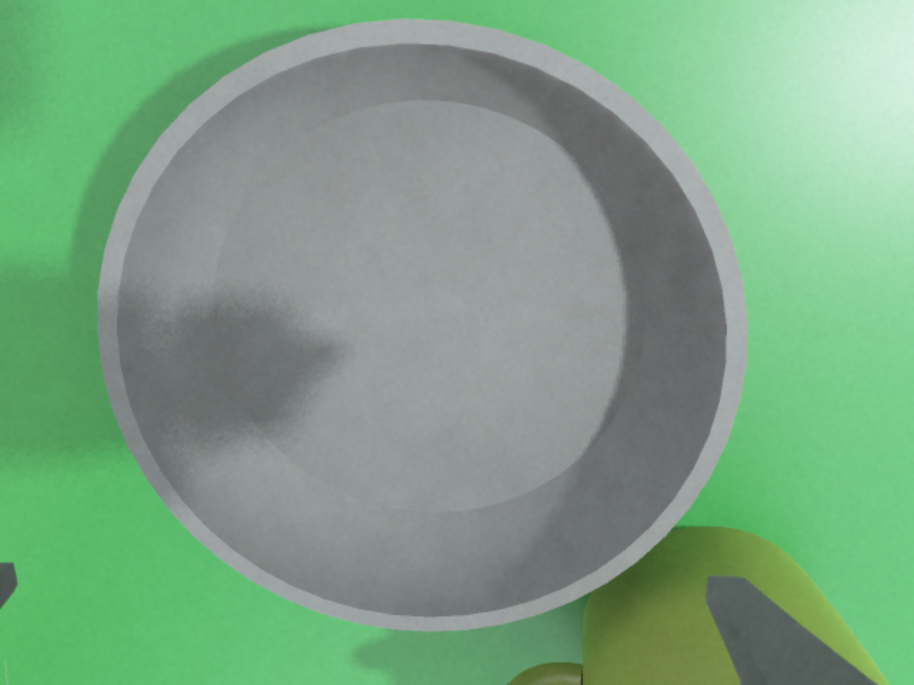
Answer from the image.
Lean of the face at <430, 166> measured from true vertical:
90°
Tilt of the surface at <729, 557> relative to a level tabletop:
85°
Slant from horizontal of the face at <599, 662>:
87°
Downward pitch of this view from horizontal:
70°
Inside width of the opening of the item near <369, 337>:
5.5 inches
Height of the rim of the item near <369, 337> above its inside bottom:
1.2 inches
